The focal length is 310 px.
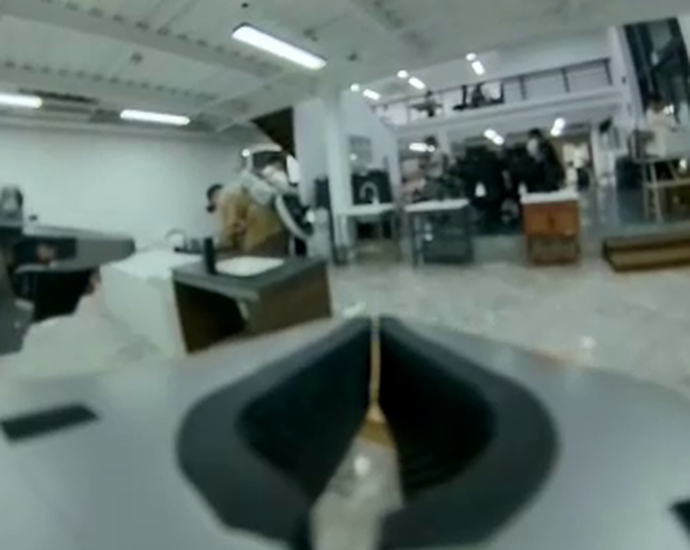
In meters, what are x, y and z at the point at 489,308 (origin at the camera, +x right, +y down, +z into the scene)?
(1.181, 0.322, 2.526)

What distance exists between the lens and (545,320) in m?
2.110

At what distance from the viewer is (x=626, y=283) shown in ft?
7.206

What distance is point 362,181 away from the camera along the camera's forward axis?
4408 millimetres

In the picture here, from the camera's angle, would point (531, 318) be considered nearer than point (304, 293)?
No

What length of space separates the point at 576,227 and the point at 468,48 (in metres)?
2.457

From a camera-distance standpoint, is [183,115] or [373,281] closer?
[373,281]

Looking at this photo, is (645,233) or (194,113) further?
(194,113)

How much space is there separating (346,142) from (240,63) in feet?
6.298

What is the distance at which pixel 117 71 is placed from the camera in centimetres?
303.7

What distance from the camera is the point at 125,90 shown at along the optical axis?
3.541 m

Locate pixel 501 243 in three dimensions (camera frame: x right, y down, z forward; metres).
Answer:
(1.909, -0.301, 3.580)

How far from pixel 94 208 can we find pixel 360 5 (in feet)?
18.157

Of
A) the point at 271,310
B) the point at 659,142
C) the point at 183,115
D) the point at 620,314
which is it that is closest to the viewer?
the point at 271,310

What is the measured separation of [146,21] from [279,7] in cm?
135.2

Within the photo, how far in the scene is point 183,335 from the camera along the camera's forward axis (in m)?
1.857

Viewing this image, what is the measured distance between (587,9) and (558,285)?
3053 mm

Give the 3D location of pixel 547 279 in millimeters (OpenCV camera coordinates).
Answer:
(1951, 144, 2774)

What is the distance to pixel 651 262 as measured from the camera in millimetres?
2236

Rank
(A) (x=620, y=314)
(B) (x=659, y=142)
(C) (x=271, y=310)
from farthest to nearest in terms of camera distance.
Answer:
(B) (x=659, y=142)
(A) (x=620, y=314)
(C) (x=271, y=310)

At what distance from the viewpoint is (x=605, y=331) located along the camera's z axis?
5.698 ft

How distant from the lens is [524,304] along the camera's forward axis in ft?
8.006

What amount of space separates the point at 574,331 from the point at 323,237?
3.611 m
